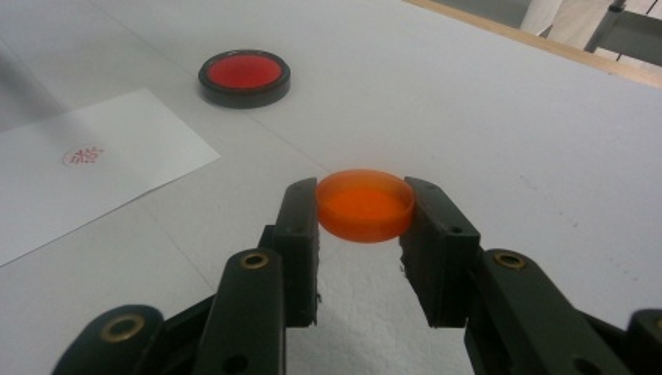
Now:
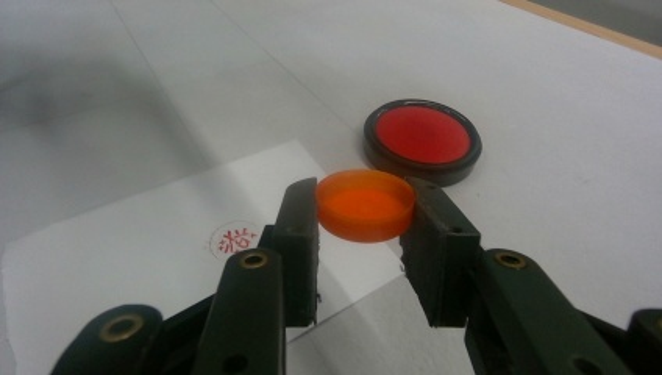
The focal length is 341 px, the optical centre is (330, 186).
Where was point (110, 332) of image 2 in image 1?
on the gripper
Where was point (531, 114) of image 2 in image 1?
[345, 56]
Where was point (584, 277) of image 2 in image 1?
[352, 147]
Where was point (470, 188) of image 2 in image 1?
[284, 105]
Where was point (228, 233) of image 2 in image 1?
[80, 151]
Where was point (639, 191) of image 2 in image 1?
[407, 96]
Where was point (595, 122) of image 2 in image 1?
[391, 58]
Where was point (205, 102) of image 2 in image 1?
[64, 67]
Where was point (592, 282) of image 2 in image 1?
[356, 149]
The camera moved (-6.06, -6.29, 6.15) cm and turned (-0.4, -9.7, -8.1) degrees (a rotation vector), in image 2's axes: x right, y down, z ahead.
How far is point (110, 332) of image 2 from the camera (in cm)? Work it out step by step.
In image 1: it moves with the camera, so can't triangulate
Estimated depth ~ 5.4 cm
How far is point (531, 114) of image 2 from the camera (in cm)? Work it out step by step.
In image 1: (345, 56)
Lens distortion: small
With the camera's turn undone = (345, 56) rotated by (0.4, 9.7, 8.1) degrees = (423, 57)
Shift in x = 423 - 531 = -108 px
Pixels from centre = 423 - 330 = 93 px
Depth = (focal length * move right - pixels from centre * move ahead) / shift = (341 * (-6.06) - 93 * 6.15) / (-108) = (-2066.46 - 571.95) / (-108) = -2638.41 / (-108) = 24.4 cm
